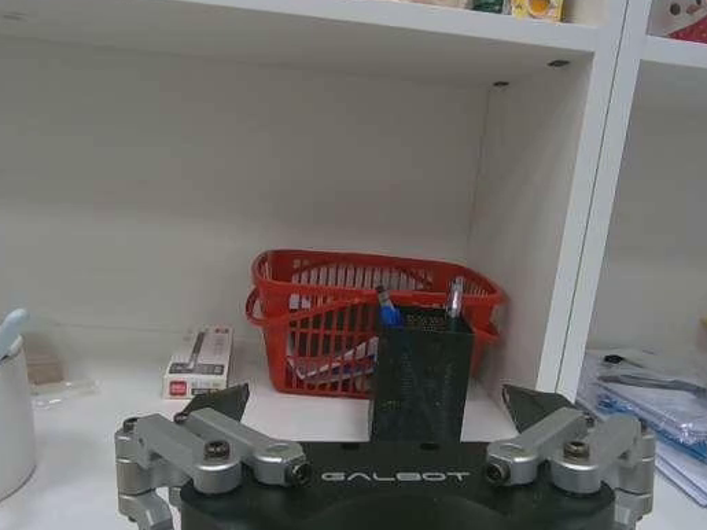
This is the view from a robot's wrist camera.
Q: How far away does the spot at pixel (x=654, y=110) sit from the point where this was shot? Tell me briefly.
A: 65.7 centimeters.
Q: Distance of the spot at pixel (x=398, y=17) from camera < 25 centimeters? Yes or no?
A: No
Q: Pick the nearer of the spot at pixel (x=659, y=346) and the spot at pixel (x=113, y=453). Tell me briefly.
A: That's the spot at pixel (x=113, y=453).
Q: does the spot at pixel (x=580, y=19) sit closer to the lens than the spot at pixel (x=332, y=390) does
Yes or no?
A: Yes
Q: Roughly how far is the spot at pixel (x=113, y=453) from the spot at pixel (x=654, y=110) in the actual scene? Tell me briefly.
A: roughly 69.1 centimeters
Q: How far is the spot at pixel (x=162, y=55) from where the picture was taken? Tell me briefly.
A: It's roughly 59.9 centimeters from the lens.
